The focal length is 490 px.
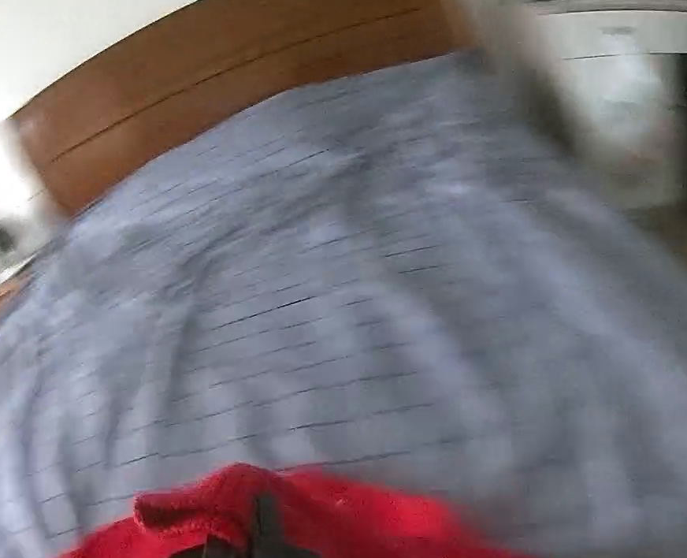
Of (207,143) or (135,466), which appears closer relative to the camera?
(135,466)

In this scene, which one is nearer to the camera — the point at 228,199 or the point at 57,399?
the point at 57,399

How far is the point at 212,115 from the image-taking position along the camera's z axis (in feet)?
5.370

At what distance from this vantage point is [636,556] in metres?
0.280

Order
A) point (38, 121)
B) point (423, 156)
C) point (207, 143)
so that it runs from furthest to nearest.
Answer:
point (38, 121) → point (207, 143) → point (423, 156)

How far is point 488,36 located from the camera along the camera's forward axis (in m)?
1.569

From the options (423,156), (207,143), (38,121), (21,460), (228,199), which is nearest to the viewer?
(21,460)

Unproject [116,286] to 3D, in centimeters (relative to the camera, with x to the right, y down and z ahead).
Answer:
(-50.6, 0.4, 101.3)

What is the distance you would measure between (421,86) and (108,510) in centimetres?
134.1

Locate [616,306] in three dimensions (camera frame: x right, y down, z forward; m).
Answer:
(0.304, 0.013, 0.477)

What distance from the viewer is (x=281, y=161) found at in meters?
1.269

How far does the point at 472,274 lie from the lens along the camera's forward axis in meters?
0.633

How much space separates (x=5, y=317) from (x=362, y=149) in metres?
1.098

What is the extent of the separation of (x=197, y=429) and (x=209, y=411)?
0.093 ft

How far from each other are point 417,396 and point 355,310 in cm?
19.1

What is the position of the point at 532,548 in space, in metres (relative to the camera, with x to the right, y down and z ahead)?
(0.158, 0.194, 0.315)

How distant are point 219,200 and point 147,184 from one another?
0.370m

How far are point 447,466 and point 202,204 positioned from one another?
105.7cm

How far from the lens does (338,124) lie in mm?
1308

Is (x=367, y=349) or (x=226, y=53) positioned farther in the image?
(x=226, y=53)

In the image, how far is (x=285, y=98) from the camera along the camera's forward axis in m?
1.436

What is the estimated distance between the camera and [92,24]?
4.898 feet

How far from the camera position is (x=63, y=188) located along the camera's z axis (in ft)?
5.898
